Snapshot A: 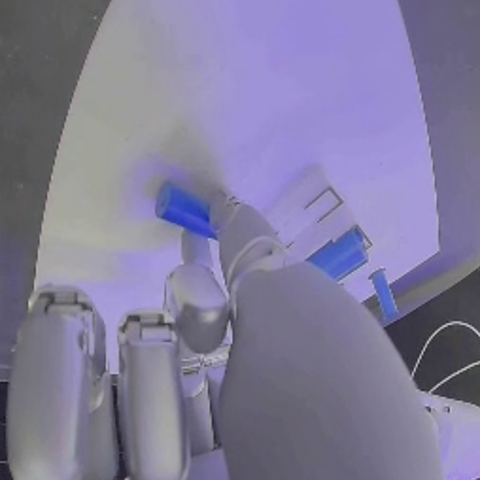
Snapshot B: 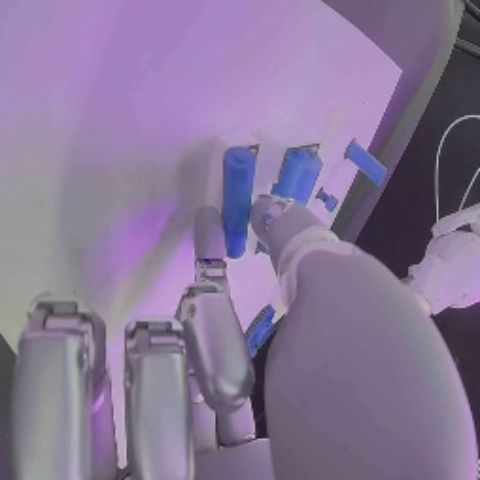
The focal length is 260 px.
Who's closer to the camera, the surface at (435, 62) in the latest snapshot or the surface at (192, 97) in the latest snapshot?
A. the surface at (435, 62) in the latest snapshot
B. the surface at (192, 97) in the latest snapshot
B.

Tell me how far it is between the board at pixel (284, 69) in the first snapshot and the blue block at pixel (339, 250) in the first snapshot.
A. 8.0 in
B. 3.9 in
B.

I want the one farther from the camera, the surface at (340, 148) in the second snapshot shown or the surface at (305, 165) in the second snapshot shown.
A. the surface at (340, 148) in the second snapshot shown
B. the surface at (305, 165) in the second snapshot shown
A.

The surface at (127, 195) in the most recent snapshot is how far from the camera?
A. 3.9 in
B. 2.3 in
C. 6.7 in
A.

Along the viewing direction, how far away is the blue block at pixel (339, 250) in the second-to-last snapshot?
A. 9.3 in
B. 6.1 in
B.

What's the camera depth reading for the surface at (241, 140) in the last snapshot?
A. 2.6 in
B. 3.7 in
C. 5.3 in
C.

